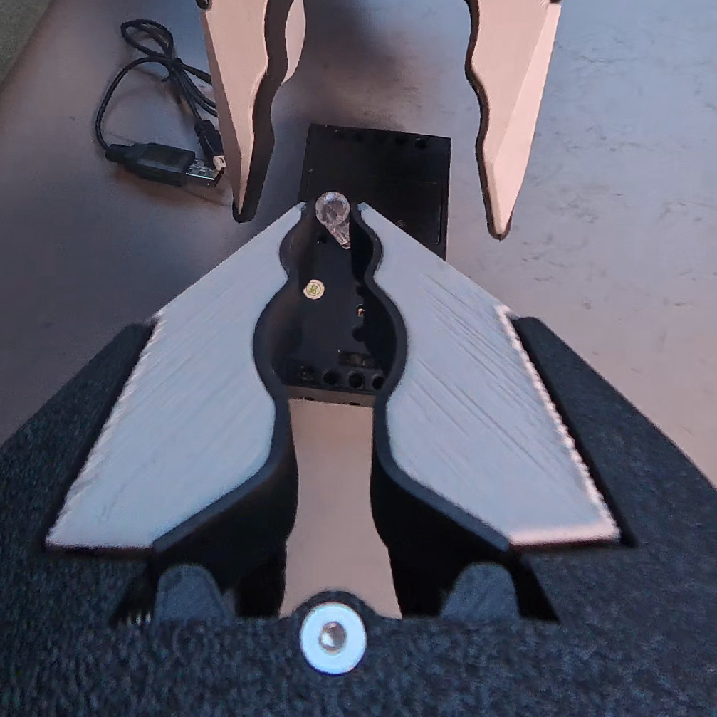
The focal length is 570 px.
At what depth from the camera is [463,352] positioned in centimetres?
9.2

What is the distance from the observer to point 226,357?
0.292 ft

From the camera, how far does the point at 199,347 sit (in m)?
0.091

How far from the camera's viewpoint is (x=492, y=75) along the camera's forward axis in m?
0.148

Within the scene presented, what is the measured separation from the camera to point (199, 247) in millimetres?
224

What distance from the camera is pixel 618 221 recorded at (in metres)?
0.237

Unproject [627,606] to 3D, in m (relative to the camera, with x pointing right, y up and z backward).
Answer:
(0.027, -0.024, -0.064)

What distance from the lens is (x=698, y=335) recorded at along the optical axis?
22.7 cm

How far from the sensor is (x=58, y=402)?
0.082 m

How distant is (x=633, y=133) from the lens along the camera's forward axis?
9.78 inches

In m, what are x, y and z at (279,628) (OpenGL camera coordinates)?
(-0.008, -0.024, -0.058)

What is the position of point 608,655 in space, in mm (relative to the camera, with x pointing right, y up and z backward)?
(22, -25, -57)
